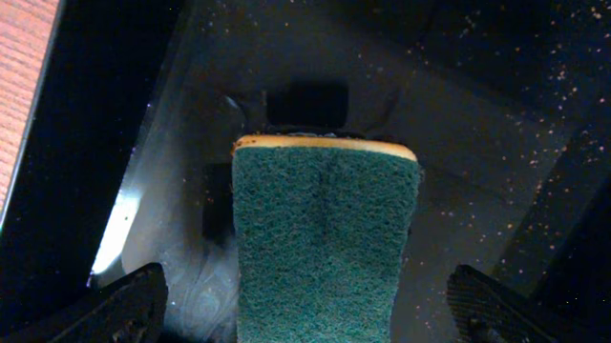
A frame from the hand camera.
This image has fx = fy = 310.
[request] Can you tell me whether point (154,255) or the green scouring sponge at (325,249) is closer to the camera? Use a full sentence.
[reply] Between point (154,255) and the green scouring sponge at (325,249), the one more in the foreground is the green scouring sponge at (325,249).
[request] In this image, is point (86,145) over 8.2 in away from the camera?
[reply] No
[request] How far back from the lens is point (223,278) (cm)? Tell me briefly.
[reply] Point (223,278) appears at a camera distance of 12.6 cm.
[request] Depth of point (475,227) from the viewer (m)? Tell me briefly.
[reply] Along the camera's viewing axis, point (475,227) is 0.125 m out.
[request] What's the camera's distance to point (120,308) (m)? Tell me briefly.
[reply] Point (120,308) is at a depth of 0.073 m.
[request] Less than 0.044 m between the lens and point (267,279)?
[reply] No
